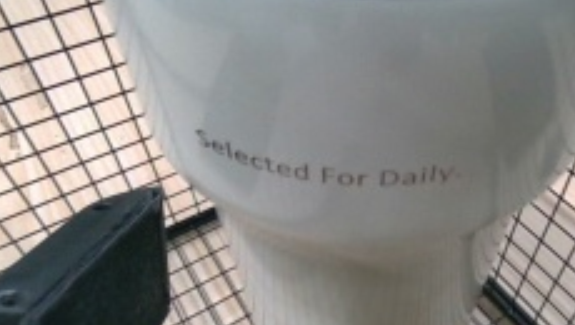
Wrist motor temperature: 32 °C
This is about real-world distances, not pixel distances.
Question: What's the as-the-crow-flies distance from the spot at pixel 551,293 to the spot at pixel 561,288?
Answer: 0.6 cm

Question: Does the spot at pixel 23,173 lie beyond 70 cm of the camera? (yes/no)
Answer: no

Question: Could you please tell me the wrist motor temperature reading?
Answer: The wrist motor temperature reading is 32 °C.

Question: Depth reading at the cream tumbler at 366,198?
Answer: 8.4 cm

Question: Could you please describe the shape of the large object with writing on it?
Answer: It is rounded, with a wide upper part that curves in to a narrower part below.

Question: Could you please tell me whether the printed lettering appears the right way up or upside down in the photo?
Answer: The right way up.

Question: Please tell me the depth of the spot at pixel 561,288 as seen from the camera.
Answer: 24.5 cm

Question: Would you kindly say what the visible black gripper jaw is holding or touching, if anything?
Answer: The visible jaw does not appear to be holding or touching anything.

